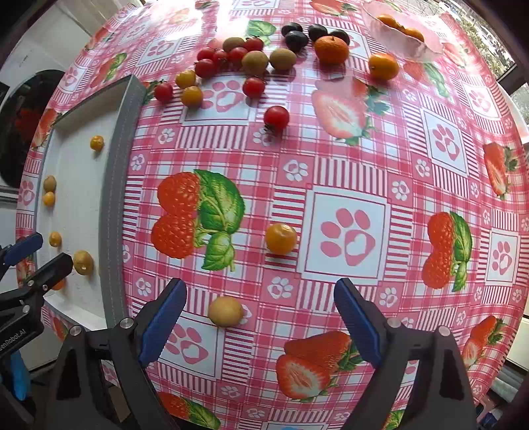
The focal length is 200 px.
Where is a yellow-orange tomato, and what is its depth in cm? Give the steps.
Pixel: (280, 239)
Edge pixels: (264, 239), (297, 239)
Apparent size = 297 - 264 = 33 px
Physical size ≈ 2.3 cm
Distance = focal length · physical size / apparent size = 200 · 2.3 / 33 = 13.9 cm
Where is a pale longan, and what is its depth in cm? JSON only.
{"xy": [225, 311], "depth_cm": 13.9}
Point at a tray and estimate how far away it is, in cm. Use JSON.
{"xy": [117, 185], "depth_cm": 16.4}
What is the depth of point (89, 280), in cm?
17.7
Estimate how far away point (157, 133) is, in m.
0.18
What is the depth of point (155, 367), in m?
0.17
